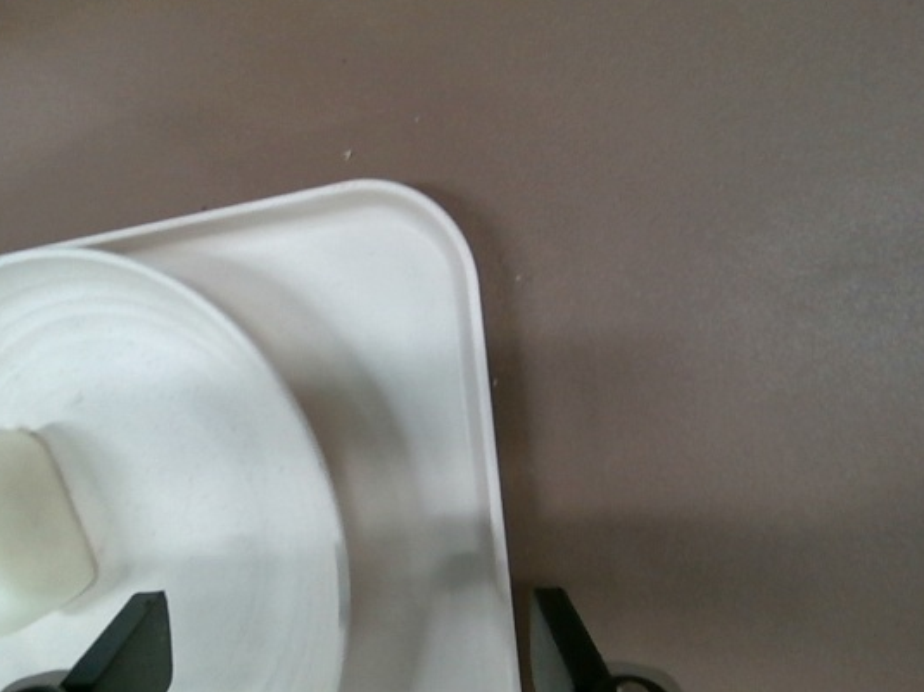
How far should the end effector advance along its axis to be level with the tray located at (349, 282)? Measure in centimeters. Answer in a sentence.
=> The remaining forward travel before the fingers are even with the tray located at (349, 282) is 4.3 centimeters.
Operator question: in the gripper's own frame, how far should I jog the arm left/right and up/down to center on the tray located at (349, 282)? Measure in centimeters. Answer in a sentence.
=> In the gripper's own frame, pointing the fingers straight at the tray located at (349, 282) calls for a shift of 0.2 centimeters to the left and 7.9 centimeters up.
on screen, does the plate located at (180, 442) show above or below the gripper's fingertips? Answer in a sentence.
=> The plate located at (180, 442) appears above the gripper's fingertips in the picture.
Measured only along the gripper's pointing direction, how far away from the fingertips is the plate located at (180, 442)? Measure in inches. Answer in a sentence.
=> Looking down the gripper's axis, the fingertips are behind the plate located at (180, 442) by 2.2 inches.
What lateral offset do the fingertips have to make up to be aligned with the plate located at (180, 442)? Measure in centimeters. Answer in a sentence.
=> Seen from the wrist camera, the plate located at (180, 442) is offset from the fingertips by 5.8 centimeters to the left.
